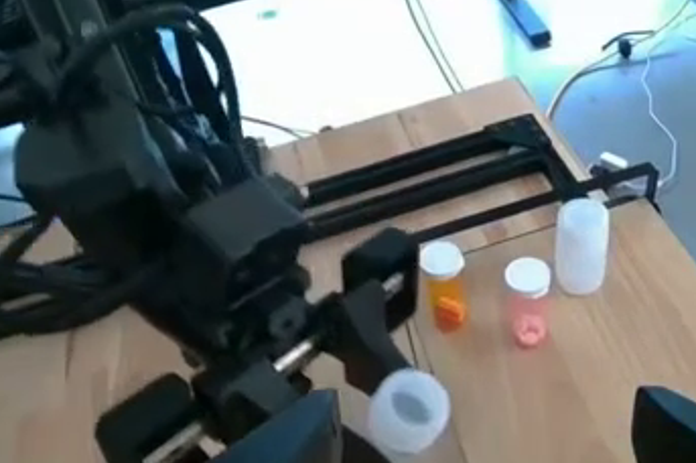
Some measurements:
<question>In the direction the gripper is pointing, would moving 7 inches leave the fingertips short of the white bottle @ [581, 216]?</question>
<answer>yes</answer>
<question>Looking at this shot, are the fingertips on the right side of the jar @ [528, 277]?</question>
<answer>no</answer>
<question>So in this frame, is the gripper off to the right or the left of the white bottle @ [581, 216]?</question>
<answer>left</answer>
